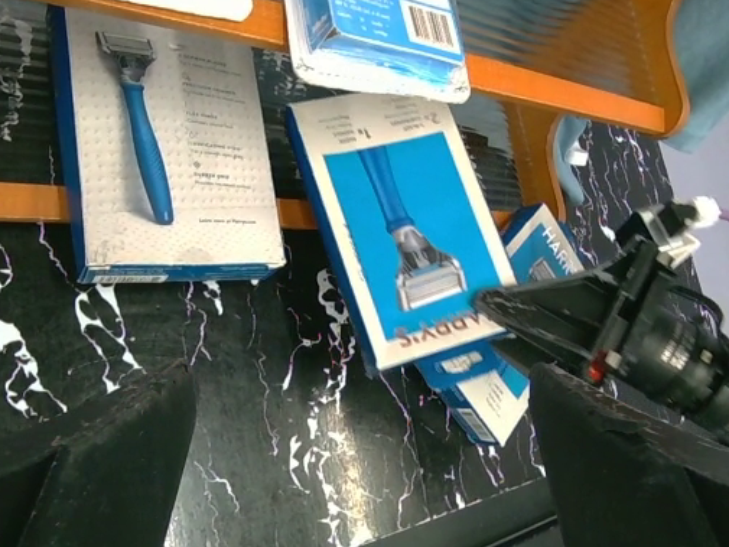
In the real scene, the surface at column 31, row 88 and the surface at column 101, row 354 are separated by seventeen centimetres, point to point.
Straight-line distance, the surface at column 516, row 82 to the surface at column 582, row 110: six centimetres.
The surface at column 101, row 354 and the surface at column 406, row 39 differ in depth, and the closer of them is the surface at column 406, row 39.
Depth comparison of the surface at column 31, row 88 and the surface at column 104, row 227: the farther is the surface at column 31, row 88.
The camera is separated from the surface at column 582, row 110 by thirty-eight centimetres.
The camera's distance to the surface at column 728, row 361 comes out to thirty-four centimetres.
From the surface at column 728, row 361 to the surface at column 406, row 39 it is twenty-seven centimetres.
